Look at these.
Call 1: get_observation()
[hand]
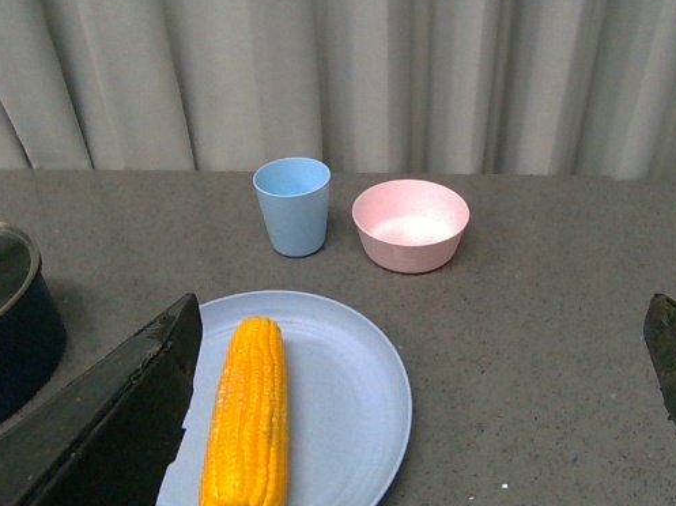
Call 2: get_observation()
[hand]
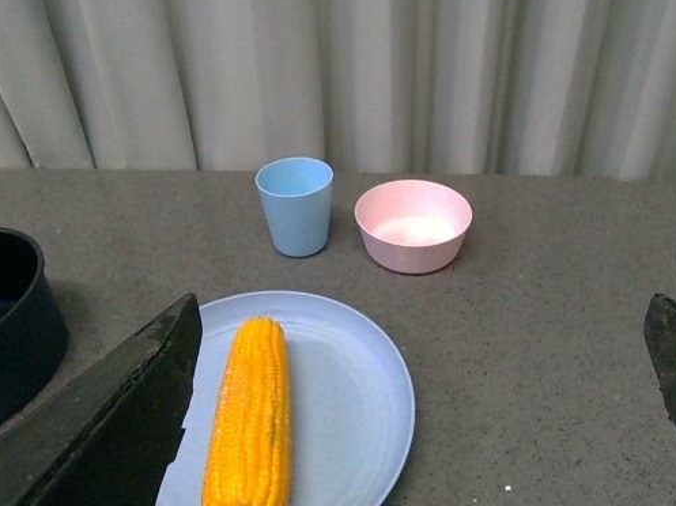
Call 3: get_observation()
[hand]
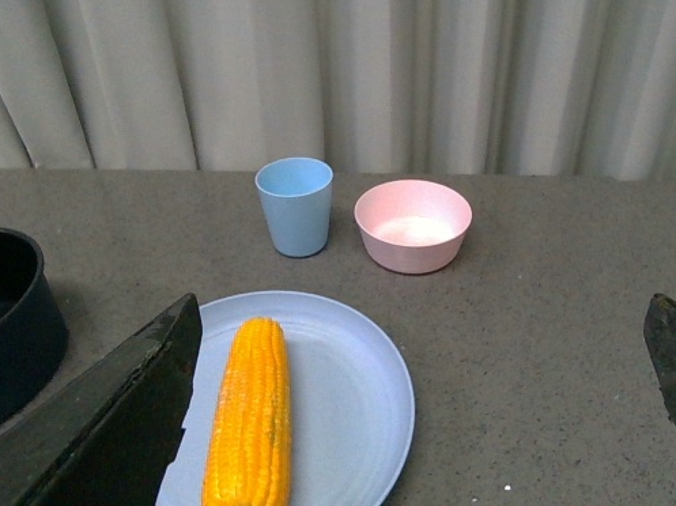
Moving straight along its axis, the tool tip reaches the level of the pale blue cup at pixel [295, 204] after 36.4 cm.
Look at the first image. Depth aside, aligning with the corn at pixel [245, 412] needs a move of 8.7 cm to the left and 23.0 cm down.
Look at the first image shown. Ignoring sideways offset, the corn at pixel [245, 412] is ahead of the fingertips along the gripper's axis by 15.1 cm.
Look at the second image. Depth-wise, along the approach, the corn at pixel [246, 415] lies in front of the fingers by 14.7 cm.
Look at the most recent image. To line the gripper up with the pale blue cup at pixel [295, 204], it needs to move 7.8 cm to the left.
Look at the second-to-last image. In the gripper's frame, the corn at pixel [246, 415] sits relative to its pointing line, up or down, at 22.7 cm down.
